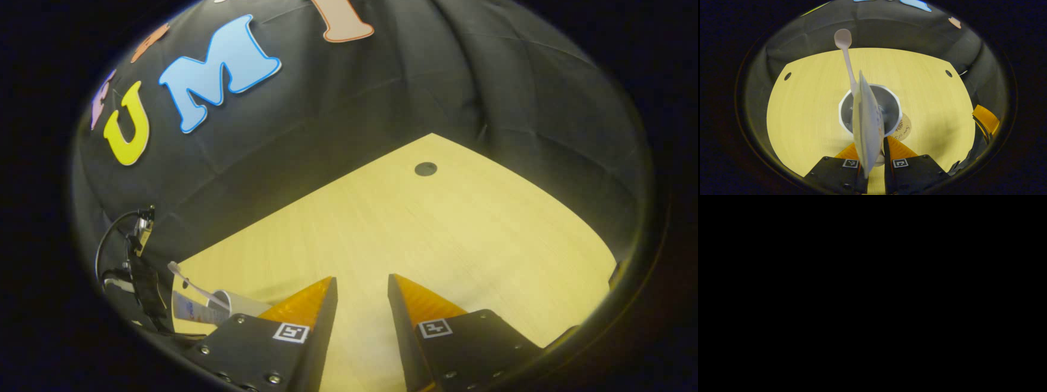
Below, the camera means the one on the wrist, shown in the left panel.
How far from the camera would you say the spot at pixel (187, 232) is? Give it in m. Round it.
0.61 meters, roughly.
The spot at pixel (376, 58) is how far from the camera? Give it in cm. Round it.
I'd estimate 43 centimeters.
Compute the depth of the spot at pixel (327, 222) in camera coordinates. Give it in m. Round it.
0.46 meters from the camera.
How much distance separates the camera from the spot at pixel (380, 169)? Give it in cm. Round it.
Its depth is about 55 centimeters.
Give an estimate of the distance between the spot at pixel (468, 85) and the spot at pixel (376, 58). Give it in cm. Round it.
The distance is about 33 centimeters.
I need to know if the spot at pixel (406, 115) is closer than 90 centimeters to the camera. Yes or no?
yes
